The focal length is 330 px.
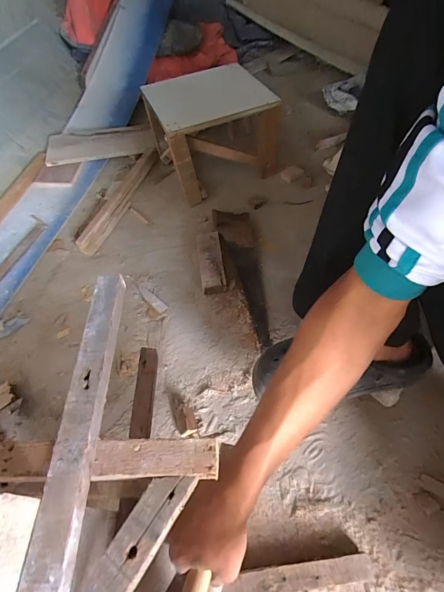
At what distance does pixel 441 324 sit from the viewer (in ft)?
1.302

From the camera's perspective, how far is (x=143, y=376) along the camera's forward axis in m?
0.545

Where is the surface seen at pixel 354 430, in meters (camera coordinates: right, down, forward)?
(0.223, 0.227, 0.555)

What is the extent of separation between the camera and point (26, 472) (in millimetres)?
297

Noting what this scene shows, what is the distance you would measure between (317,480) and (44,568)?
40.8 centimetres

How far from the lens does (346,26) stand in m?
1.260

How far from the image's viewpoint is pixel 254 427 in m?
0.335

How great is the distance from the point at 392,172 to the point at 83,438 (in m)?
0.342

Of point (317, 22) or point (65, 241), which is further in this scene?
point (317, 22)

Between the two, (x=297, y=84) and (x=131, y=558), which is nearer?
(x=131, y=558)

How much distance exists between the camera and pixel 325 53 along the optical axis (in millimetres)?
1252

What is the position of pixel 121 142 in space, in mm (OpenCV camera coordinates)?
(-321, -490, 1023)

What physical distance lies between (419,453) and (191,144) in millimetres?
780

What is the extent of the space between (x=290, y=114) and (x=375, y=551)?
1241 millimetres

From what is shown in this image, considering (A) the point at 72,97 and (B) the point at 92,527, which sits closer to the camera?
(B) the point at 92,527

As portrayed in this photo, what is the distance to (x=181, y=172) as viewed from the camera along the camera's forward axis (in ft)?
2.711

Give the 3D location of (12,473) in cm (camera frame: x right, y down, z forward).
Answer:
(-19.2, 16.2, 29.6)

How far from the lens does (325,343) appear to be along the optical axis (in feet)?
1.042

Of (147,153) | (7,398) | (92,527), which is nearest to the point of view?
(92,527)

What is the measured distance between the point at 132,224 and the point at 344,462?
715 mm

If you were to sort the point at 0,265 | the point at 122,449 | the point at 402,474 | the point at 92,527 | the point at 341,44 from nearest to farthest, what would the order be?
1. the point at 122,449
2. the point at 92,527
3. the point at 402,474
4. the point at 0,265
5. the point at 341,44

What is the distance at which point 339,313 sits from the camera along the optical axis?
31.7 cm

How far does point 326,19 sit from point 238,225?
963 mm
